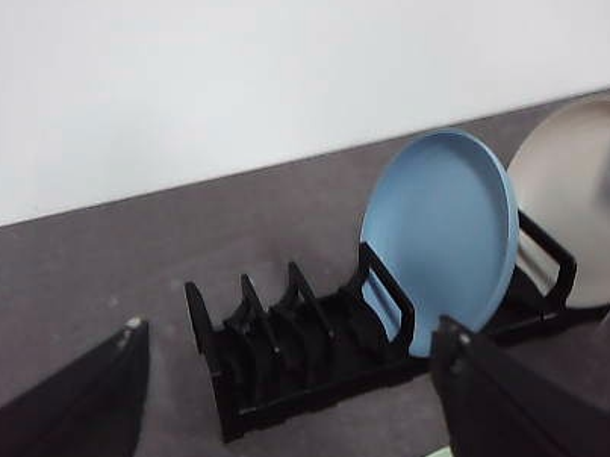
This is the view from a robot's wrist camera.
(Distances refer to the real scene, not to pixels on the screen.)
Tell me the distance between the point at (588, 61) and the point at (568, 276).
About 499 millimeters.
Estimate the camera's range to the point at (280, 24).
Maybe 826 millimeters.
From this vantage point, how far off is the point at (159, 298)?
720 millimeters, roughly.
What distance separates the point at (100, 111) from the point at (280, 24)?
Around 241 millimeters.
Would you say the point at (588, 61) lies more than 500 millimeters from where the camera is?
yes
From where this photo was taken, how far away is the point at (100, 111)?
The depth is 819 millimeters.
